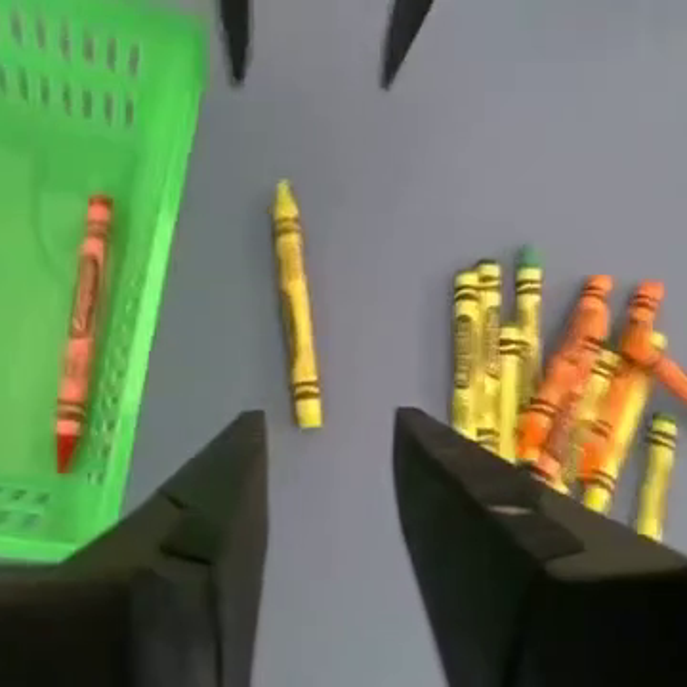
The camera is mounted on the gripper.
Distance, please: fingertips to the orange crayon near (83, 329). Answer in mm. Leave out the unit.
116
How far ahead of your fingertips is the single yellow crayon near (294, 304), counting only the way the gripper faces? Answer in mm. Leave out the unit.
116
How far to the side of the end effector does the single yellow crayon near (294, 304) lie? Answer in mm. Leave out the unit. Count right as positive.
-1
